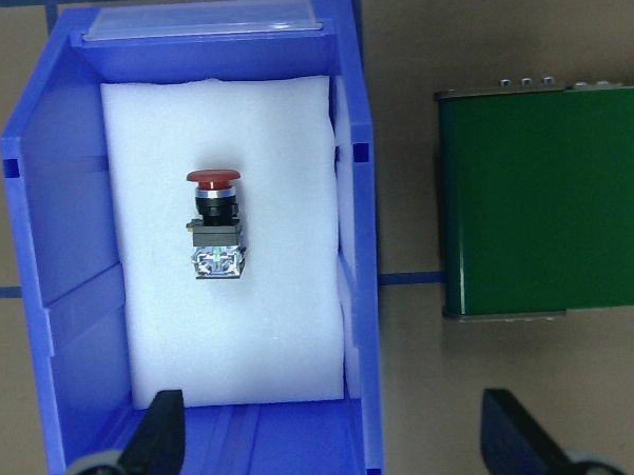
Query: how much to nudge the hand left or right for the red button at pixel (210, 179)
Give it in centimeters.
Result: Best guess: 7.5cm left.
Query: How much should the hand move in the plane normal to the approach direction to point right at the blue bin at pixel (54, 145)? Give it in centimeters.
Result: Move the gripper 16.4cm left and 8.9cm up.
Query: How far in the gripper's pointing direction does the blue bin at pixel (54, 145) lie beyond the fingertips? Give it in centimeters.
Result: About 15.0cm along the axis.
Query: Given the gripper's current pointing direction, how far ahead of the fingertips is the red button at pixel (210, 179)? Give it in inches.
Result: That'd be 7.3in.
